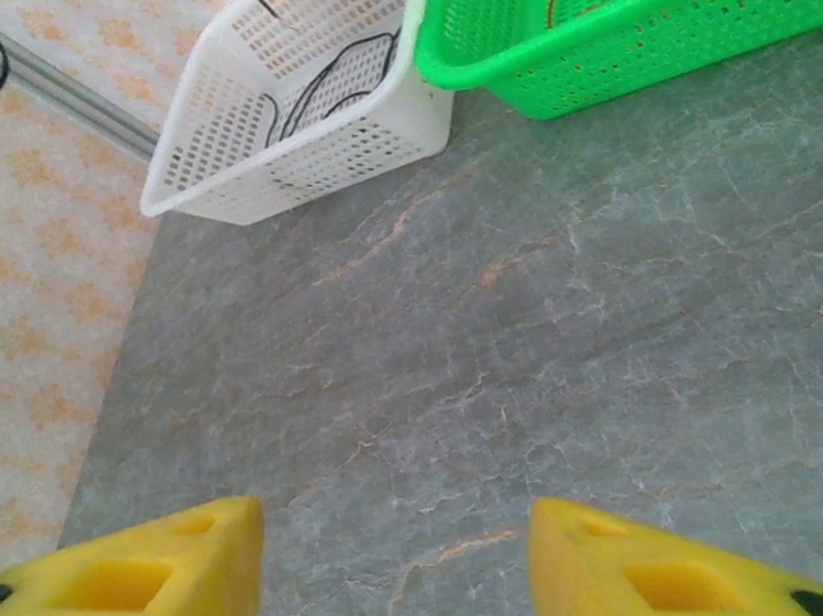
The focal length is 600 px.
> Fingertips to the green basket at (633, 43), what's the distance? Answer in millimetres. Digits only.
328
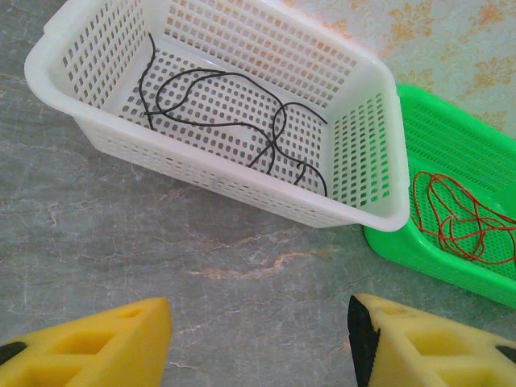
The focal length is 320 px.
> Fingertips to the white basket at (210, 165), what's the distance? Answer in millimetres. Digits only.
166
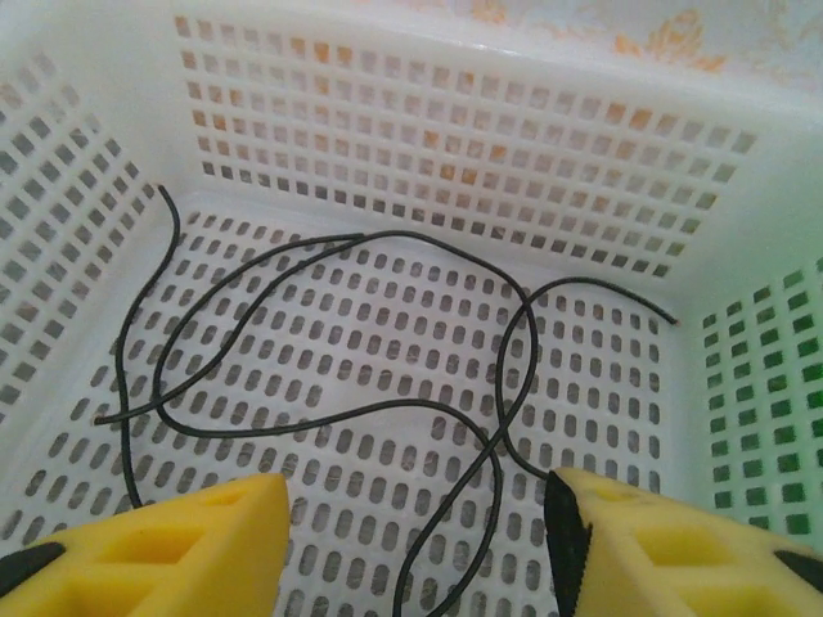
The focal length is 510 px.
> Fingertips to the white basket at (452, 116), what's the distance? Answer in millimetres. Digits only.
177
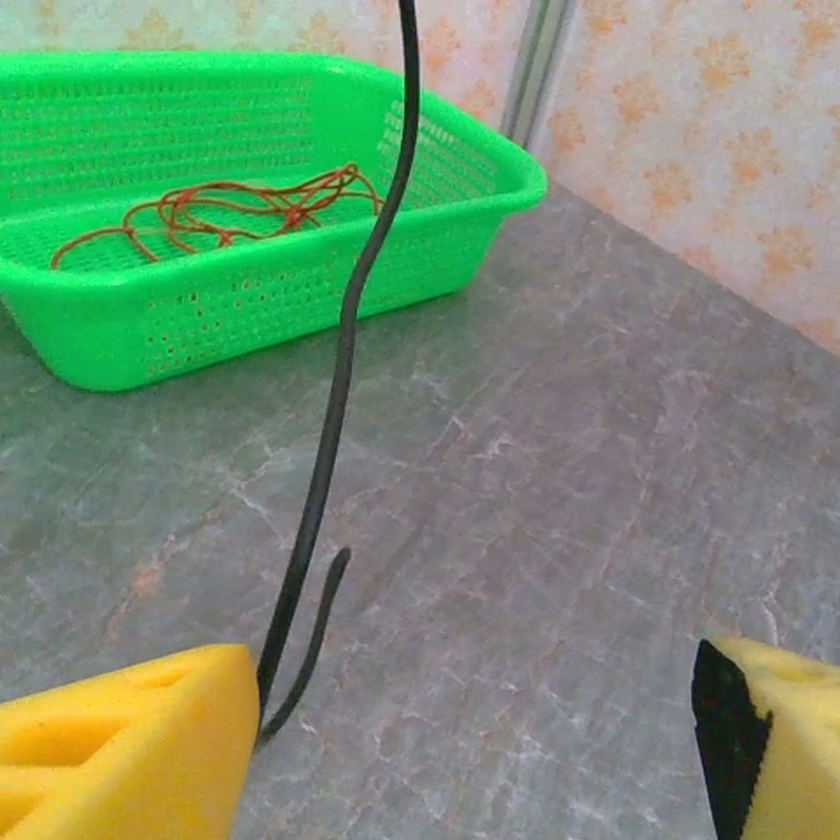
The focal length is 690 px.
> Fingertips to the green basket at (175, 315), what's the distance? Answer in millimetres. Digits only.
307
